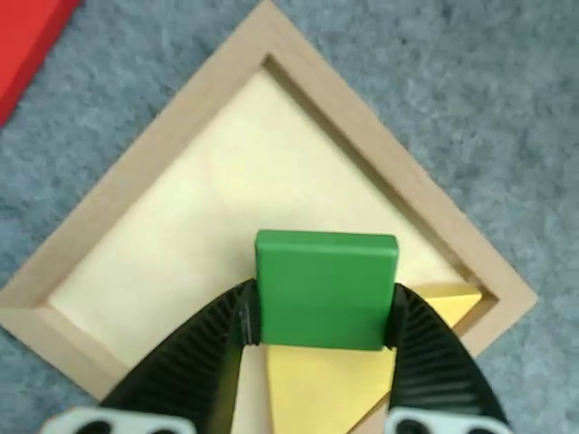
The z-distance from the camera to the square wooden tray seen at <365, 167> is 123 millimetres.
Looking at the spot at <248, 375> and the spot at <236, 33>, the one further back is the spot at <248, 375>.
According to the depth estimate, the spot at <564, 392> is 147 millimetres from the camera.
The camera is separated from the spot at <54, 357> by 125 millimetres.
